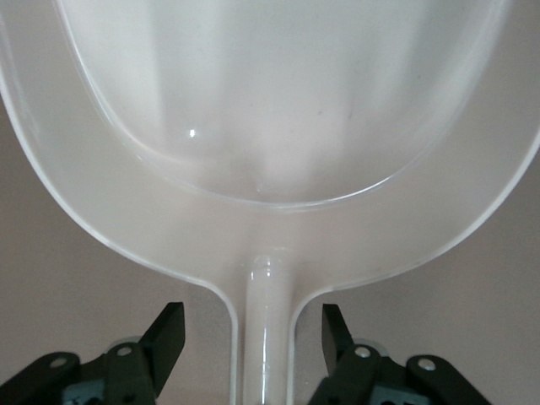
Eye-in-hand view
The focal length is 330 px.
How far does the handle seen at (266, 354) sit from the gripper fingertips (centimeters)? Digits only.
2.1
